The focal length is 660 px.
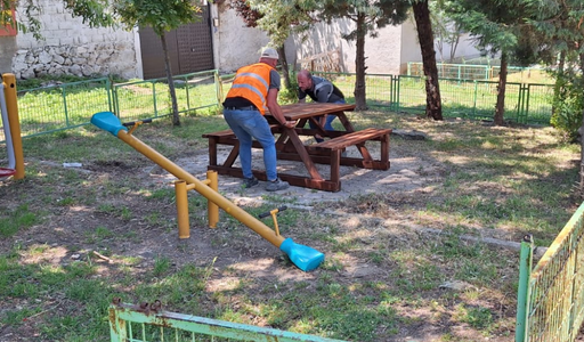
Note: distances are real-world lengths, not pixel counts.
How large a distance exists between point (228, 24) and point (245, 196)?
52.1 ft

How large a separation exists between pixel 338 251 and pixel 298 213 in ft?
3.72

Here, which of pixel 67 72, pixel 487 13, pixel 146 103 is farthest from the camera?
pixel 67 72

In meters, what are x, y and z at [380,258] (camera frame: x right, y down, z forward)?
(0.75, 0.74, 5.51)

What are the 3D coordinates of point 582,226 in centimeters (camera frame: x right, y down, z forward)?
(162, 31, 364)

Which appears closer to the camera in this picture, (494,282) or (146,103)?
(494,282)

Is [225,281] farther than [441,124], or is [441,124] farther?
[441,124]

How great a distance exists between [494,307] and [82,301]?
9.76 ft

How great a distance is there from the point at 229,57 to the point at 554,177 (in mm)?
15823

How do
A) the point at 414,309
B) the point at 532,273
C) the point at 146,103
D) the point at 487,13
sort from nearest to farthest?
the point at 532,273
the point at 414,309
the point at 487,13
the point at 146,103

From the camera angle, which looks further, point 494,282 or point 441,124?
point 441,124

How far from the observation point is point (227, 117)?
7654 mm

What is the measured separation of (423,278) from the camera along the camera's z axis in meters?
5.11

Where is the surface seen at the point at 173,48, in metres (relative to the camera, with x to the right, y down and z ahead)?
(-3.79, -3.94, 21.20)

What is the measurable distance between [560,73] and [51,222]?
827cm

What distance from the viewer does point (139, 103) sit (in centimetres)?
1430

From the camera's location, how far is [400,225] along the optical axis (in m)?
6.39

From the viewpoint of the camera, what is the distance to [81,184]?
807cm

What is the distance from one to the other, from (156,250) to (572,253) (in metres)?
3.59

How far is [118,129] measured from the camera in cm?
607

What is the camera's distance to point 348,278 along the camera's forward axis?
515cm

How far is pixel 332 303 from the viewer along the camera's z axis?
15.4 feet

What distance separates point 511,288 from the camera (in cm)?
488
